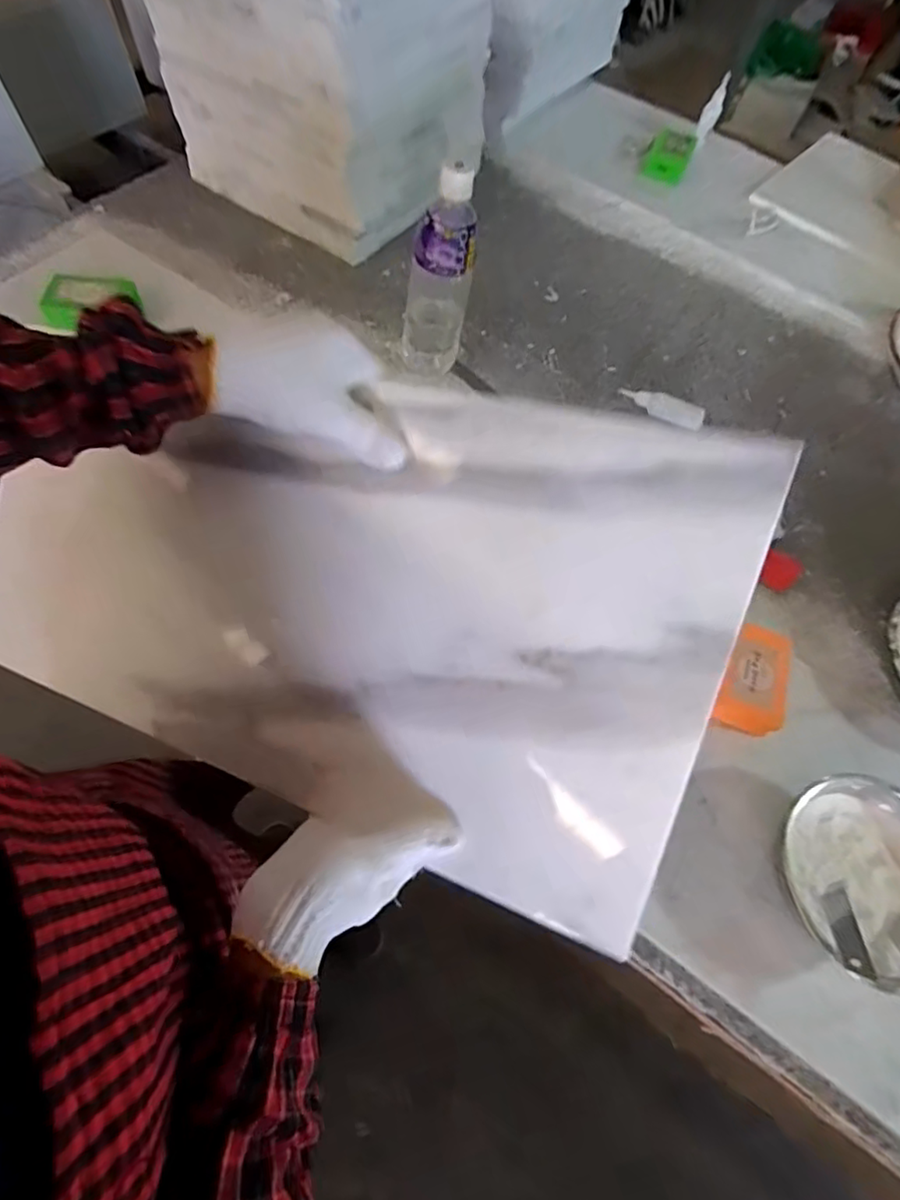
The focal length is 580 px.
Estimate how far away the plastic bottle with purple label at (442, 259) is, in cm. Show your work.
Edge pixels: (458, 163), (427, 378)
True span ~ 23.2 cm
Span in the image = sqrt((458 - 427)**2 + (378 - 163)**2) = 217 px
Distance = focal length * true span / span in the image = 580 * 23.2 / 217 = 62.0 cm
